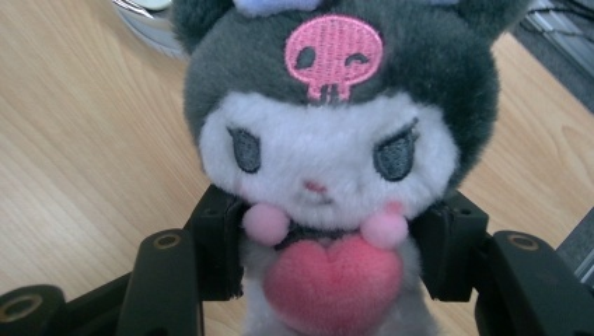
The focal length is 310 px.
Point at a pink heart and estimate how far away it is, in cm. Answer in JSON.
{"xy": [331, 284], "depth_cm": 6.8}
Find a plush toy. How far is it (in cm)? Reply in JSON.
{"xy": [341, 87], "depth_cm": 6.3}
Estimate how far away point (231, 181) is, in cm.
7.6
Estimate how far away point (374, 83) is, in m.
0.06
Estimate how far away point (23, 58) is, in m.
0.26
